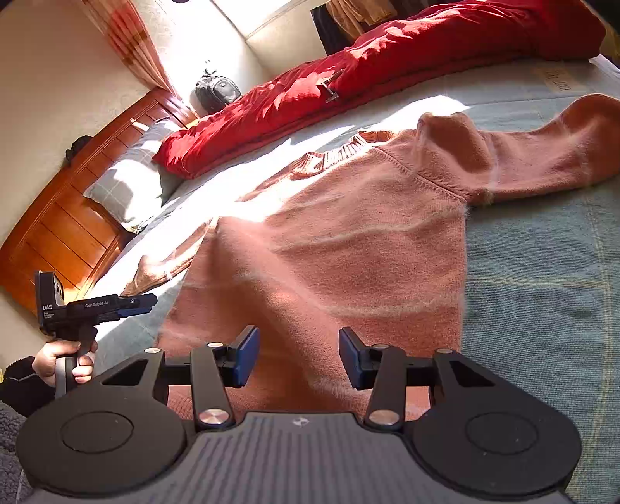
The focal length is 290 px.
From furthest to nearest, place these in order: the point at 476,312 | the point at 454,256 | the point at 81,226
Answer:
1. the point at 81,226
2. the point at 454,256
3. the point at 476,312

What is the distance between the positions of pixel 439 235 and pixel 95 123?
1.81 m

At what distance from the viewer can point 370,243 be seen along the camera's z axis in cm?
28.5

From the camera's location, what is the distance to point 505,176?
23.5 cm

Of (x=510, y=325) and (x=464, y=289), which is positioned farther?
(x=464, y=289)

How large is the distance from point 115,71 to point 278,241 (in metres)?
1.86

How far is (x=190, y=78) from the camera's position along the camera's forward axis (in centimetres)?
168.7

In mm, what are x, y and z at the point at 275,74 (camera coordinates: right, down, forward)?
(-238, -1813, 2291)

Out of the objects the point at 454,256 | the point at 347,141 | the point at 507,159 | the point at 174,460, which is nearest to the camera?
the point at 174,460

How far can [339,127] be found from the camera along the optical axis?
59.3 cm

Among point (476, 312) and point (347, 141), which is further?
point (347, 141)

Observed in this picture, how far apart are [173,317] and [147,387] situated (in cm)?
41.2

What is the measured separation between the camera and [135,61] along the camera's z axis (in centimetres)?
125.5

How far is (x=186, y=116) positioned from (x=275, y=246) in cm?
168.1

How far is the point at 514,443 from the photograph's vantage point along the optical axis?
3.6 centimetres

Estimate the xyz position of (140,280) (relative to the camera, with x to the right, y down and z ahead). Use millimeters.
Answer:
(-392, 33, 630)

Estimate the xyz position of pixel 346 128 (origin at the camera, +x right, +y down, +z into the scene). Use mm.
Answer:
(98, -295, 565)

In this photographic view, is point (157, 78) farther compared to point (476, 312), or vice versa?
point (157, 78)

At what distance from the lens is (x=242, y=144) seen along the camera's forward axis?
0.95m

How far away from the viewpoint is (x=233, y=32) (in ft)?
6.50

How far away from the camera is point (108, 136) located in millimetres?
1235

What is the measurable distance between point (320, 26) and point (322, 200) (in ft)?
5.45

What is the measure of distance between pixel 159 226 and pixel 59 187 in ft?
2.43
